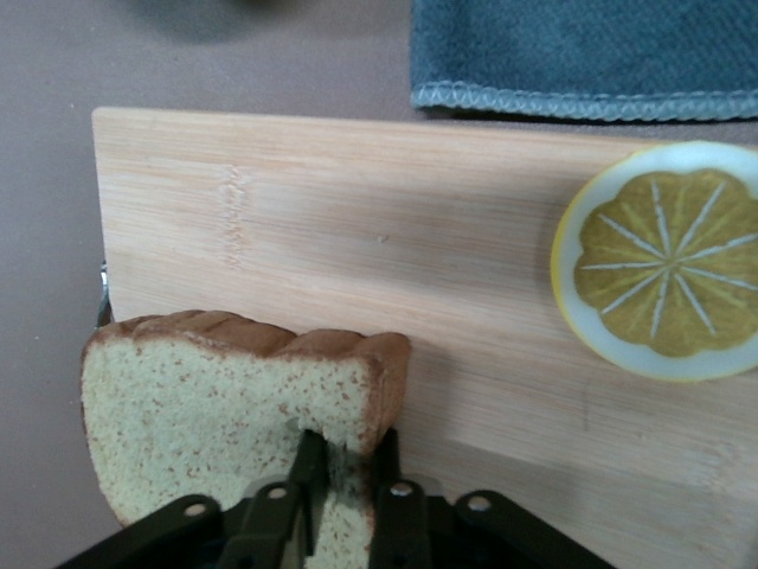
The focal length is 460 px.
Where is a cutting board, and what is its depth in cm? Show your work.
Position in the image: (299, 224)
Endpoints: (418, 474), (436, 125)
Apparent size = sqrt((436 - 418)^2 + (474 - 125)^2) = 349 px
Real size ≈ 11.3 cm
Depth = focal length * real size / apparent size = 460 * 11.3 / 349 = 14.9 cm
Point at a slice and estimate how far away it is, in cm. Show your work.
Position in the image: (654, 267)
Endpoints: (654, 148), (654, 376)
Apparent size = 376 - 148 = 228 px
Real size ≈ 5.7 cm
Depth = focal length * real size / apparent size = 460 * 5.7 / 228 = 11.5 cm
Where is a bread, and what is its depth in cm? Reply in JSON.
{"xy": [198, 400], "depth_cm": 16.3}
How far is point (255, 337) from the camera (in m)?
0.159
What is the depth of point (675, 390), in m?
0.120
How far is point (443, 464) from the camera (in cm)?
15.2
